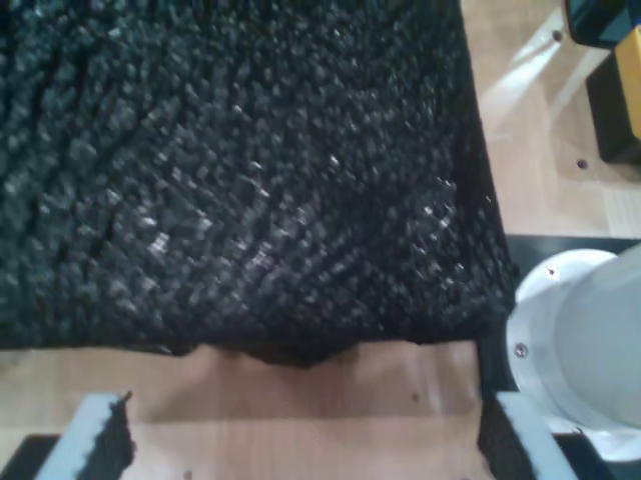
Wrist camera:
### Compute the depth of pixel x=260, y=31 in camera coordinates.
29.9 centimetres

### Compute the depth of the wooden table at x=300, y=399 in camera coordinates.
33.6 centimetres

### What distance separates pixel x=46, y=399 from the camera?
31.5 centimetres

